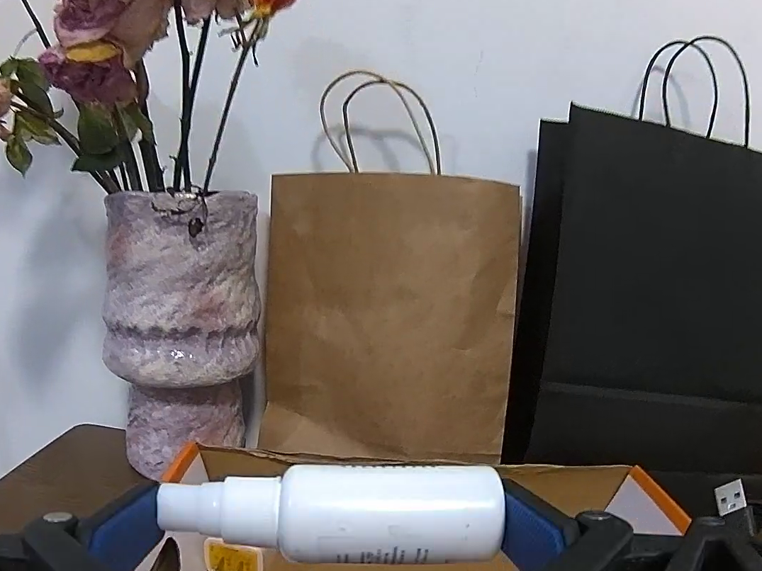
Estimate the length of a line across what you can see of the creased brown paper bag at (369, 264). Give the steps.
Actual size ~ 20.3 cm
Opposite edges: (269, 259), (517, 273)
Size in pixels = sqrt((517 - 269)**2 + (273 - 259)**2) = 248 px
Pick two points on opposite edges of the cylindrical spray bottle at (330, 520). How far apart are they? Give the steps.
Actual size ~ 2.6 cm
Opposite edges: (330, 563), (331, 465)
Size in pixels = sqrt((331 - 330)**2 + (563 - 465)**2) = 98 px
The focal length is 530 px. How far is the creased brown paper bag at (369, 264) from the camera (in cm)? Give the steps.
Depth = focal length * actual size / size in pixels = 530 * 20.3 / 248 = 43.4 cm
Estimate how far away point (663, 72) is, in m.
0.372
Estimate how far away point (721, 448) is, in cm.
33.8
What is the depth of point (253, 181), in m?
0.463
